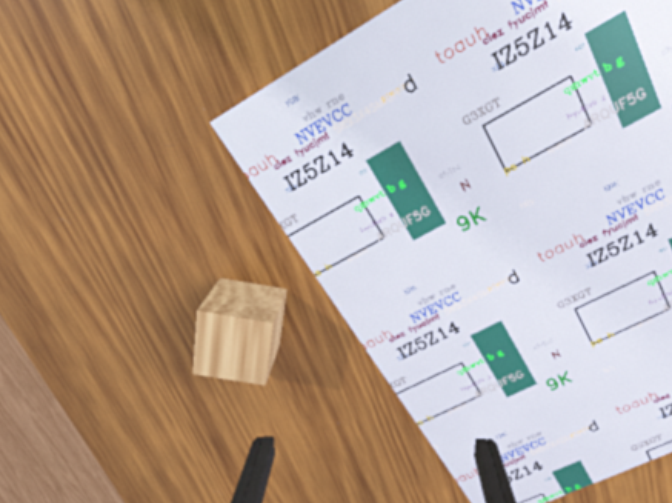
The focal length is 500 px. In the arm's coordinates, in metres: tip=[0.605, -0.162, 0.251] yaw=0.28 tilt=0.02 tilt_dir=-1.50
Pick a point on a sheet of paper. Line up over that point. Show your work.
Sheet of paper: pixel (537, 203)
Where the gripper would land: (378, 217)
Gap right in the image ≈ 0.078 m
Gap up in the image ≈ 0.009 m
Image right, in the arm's axes = (cos(yaw), sin(yaw)) = (cos(0.28), sin(0.28)) = (0.961, 0.276)
Image up, in the arm's axes = (-sin(yaw), cos(yaw)) = (-0.276, 0.961)
Move = gap right × image right + gap up × image up = 0.078 × (0.961, 0.276) + 0.009 × (-0.276, 0.961) = (0.072, 0.030) m
Goal = tip + move = (0.605, -0.162) + (0.072, 0.030) = (0.677, -0.132) m
Distance to move = √(0.072² + 0.030²) = 0.078 m
Lined up to begin with (within 0.02 m)? 0.078 ≥ 0.02, so no
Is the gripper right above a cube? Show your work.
Cube: pixel (239, 331)
Where the gripper would land: (378, 217)
Gap right in the image ≈ -0.064 m
Gap up in the image ≈ -0.045 m
Image right, in the arm's axes = (cos(yaw), sin(yaw)) = (cos(0.28), sin(0.28)) = (0.961, 0.276)
Image up, in the arm's axes = (-sin(yaw), cos(yaw)) = (-0.276, 0.961)
Move = gap right × image right + gap up × image up = -0.064 × (0.961, 0.276) + (-0.045) × (-0.276, 0.961) = (-0.049, -0.061) m
Goal = tip + move = (0.605, -0.162) + (-0.049, -0.061) = (0.556, -0.223) m
Distance to move = √((-0.049)² + (-0.061)²) = 0.078 m
Lined up (within 0.02 m)? 0.078 ≥ 0.02, so no
